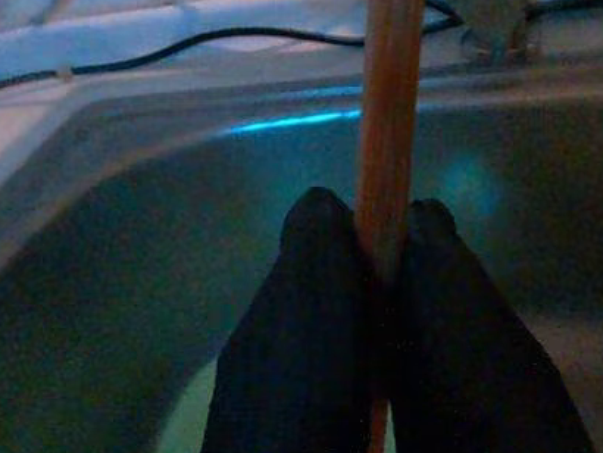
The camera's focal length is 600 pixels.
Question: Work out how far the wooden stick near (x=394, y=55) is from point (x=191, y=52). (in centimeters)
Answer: 33.8 centimeters

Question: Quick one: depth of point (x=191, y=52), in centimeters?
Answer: 39.2 centimeters

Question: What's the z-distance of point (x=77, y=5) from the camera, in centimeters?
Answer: 40.1 centimeters

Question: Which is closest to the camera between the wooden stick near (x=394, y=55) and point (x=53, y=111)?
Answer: The wooden stick near (x=394, y=55)

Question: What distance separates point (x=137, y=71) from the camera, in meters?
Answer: 0.393 meters

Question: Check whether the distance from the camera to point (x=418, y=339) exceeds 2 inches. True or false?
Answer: True

